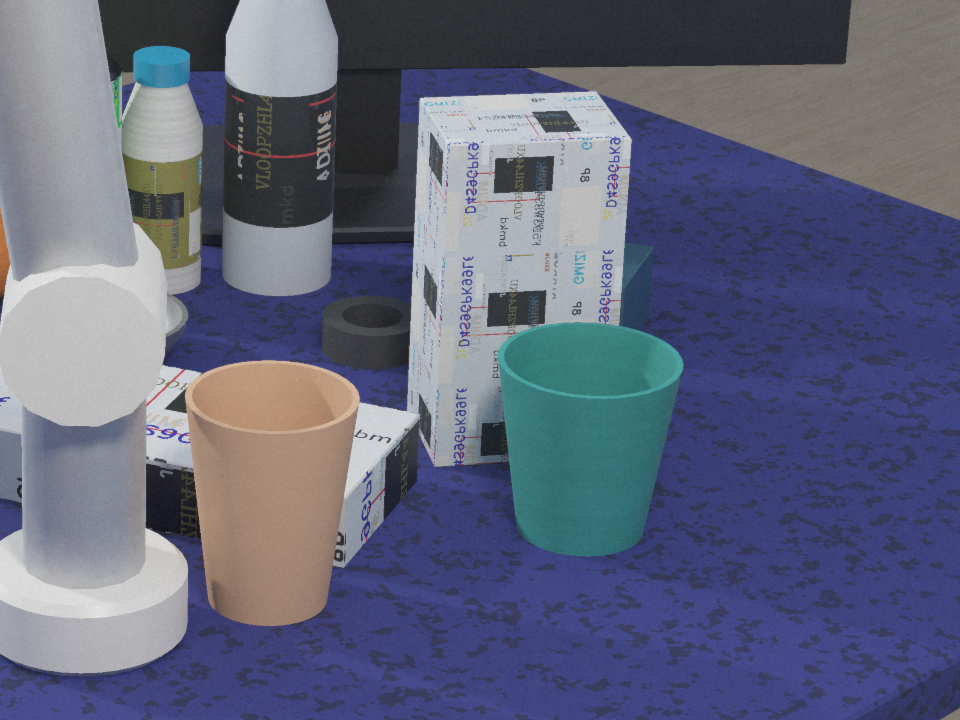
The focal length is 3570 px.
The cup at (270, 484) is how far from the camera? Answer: About 1.56 meters.
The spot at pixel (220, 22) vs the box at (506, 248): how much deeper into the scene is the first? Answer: About 0.31 meters.
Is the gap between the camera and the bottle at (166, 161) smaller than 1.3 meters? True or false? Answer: False.
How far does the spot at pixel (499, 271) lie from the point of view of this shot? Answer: About 1.72 meters.
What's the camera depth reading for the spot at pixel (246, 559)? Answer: About 1.58 meters.
